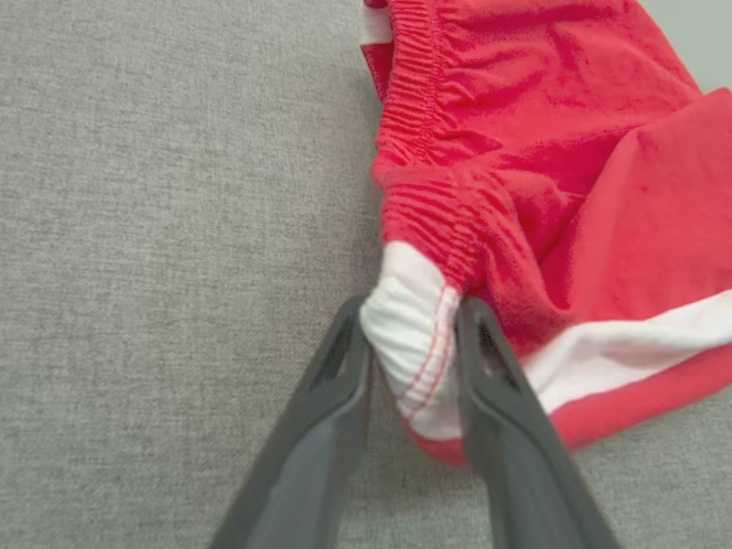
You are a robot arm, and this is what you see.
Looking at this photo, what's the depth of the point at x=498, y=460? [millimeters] 71 mm
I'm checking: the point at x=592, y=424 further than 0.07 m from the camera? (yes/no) Yes
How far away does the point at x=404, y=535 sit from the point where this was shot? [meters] 0.137 m
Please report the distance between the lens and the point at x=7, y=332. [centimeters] 12.9 cm
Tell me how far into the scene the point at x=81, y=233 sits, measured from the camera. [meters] 0.150 m
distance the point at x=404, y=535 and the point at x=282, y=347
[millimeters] 60 mm
